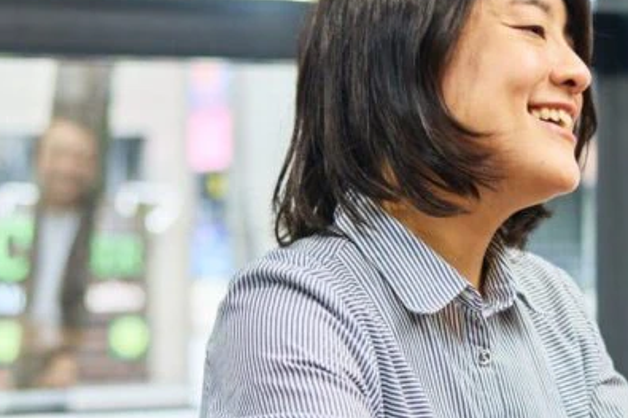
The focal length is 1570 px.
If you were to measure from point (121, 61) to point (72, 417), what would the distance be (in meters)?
0.61

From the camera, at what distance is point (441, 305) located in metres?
1.43

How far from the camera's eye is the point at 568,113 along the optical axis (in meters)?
1.55

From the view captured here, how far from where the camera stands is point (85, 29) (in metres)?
2.58

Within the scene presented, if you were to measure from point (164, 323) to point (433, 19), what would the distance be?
57.9 inches

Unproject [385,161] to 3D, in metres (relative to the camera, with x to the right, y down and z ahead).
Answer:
(0.07, -0.05, 1.50)

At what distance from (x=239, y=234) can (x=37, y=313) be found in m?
0.39

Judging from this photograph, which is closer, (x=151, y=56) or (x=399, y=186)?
(x=399, y=186)

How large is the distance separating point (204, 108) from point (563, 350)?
1.38m

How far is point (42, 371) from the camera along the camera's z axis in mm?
2747

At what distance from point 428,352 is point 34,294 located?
1.47 m

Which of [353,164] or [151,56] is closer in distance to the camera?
[353,164]

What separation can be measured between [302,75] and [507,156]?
23 centimetres

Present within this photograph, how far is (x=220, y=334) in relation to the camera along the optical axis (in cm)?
139

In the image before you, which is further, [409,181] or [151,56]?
[151,56]

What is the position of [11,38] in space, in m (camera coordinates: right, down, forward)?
(-0.48, -0.27, 2.54)

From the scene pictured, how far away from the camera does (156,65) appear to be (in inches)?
113

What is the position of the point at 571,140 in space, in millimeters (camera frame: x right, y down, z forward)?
(253, -68, 1535)

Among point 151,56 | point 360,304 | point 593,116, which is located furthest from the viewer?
point 151,56

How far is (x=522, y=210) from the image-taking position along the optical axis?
5.58 ft

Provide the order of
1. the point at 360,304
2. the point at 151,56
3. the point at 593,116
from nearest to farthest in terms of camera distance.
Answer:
1. the point at 360,304
2. the point at 593,116
3. the point at 151,56

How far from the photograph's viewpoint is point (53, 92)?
280cm

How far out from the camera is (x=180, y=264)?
2.87 meters
